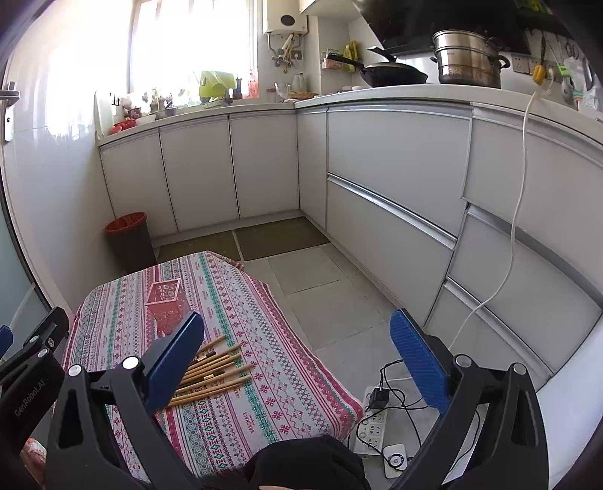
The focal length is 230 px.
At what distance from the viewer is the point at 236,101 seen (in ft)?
4.842

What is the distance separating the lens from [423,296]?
63.8cm

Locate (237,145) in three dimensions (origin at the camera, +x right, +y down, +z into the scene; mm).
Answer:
(-343, -592, 1207)

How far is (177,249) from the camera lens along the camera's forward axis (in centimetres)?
129.2

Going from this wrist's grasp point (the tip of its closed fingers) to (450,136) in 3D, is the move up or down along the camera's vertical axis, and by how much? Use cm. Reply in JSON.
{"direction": "up", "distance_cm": 30.3}

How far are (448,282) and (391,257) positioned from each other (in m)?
0.257

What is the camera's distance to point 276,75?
1489mm

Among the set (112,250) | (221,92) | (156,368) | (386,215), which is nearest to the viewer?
(156,368)

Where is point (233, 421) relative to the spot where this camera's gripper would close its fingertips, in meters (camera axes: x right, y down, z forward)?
(-0.107, 0.248, 0.165)

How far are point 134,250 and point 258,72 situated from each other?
5.165 ft

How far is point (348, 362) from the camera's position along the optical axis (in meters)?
0.667

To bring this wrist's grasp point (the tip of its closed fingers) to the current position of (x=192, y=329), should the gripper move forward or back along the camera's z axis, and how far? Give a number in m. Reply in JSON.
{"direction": "back", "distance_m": 0.034}

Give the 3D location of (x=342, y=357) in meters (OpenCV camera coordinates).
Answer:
(0.144, 0.351, 0.683)

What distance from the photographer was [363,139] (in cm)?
74.5

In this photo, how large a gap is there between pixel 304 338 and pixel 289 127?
114.6 centimetres

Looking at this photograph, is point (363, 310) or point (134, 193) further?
point (134, 193)

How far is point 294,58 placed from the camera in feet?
4.690

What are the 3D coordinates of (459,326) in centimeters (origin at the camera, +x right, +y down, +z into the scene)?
(44.5, 21.4, 50.0)

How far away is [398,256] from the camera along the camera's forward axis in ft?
2.383

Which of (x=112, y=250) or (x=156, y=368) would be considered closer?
(x=156, y=368)

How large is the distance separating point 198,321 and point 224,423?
32.3 cm

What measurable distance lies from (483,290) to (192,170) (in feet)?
4.612

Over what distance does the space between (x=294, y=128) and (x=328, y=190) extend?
19.35 inches

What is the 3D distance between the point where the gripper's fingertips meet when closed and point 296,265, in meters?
1.008

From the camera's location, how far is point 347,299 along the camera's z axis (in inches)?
36.10

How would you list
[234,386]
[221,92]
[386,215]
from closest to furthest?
[234,386]
[386,215]
[221,92]

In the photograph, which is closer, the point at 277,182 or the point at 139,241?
the point at 139,241
